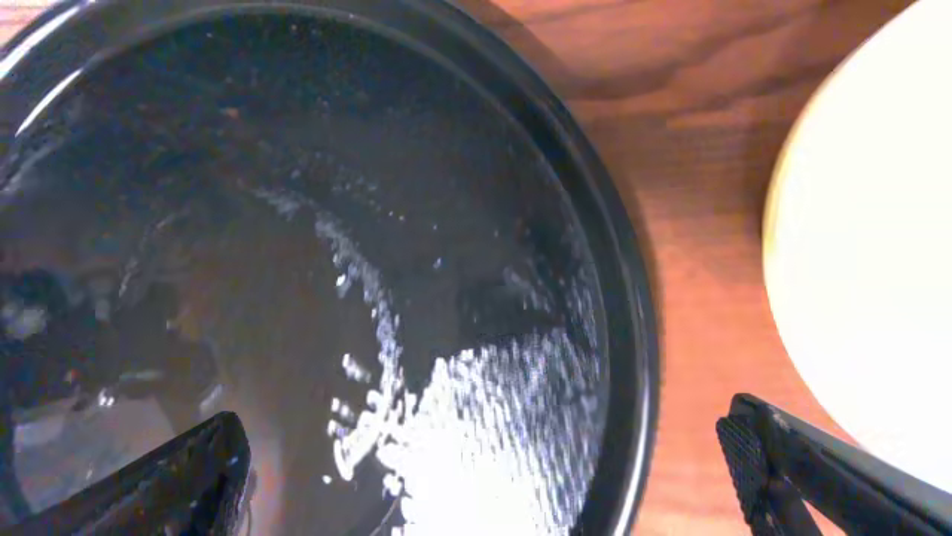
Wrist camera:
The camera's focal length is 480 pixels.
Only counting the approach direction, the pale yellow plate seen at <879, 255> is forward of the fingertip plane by 9.9 centimetres.
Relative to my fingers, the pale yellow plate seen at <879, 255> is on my right.
